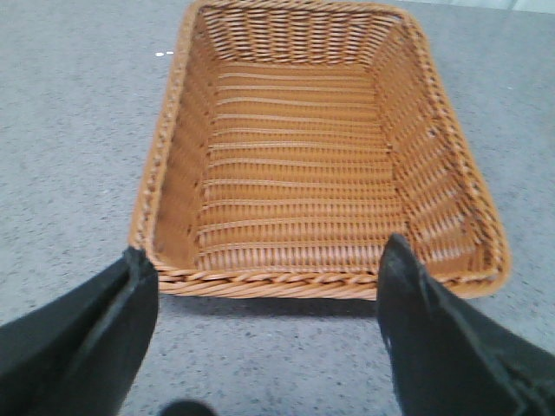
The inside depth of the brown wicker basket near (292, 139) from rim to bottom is 53 millimetres.
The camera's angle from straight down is 38 deg.
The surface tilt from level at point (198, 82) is 68 deg.
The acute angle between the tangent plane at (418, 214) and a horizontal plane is 56 deg.
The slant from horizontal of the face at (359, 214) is 0 deg.
